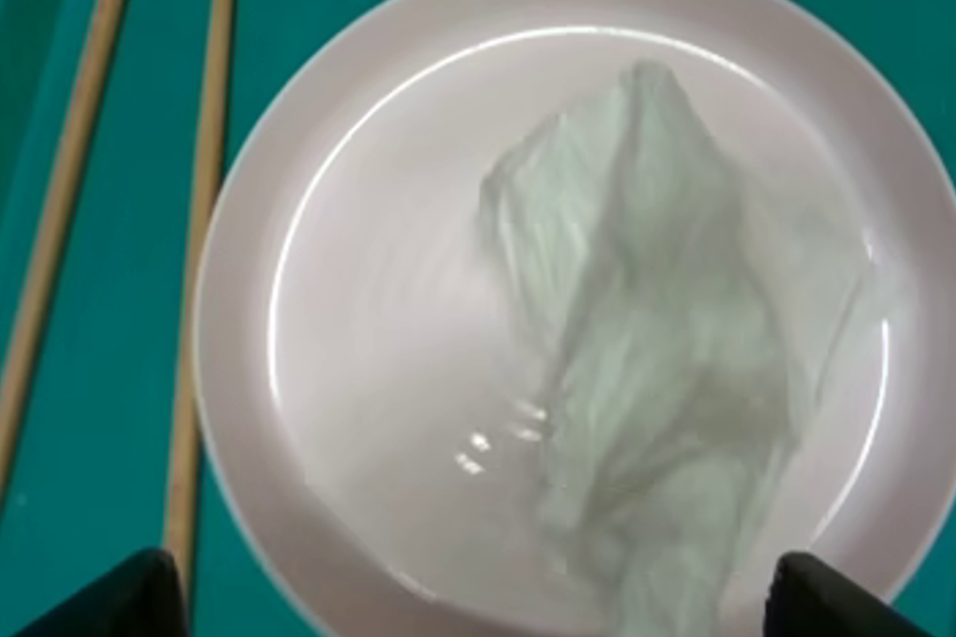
**Forward distance along the gripper's pointing direction, fingertips to the white plate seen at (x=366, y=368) in inches? Leave out the unit.**
4.8

**hand lined up w/ the white plate to within 1.4 inches? (Y/N)**
N

**If I wanted my jaws lined up with the white tissue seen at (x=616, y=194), how far would I slide sideways in inches? Leave out the unit. Count left as positive.**
-1.4

**What is the projected distance from the fingertips to the white tissue along the approach direction in inches? Leave out the unit.**
5.4

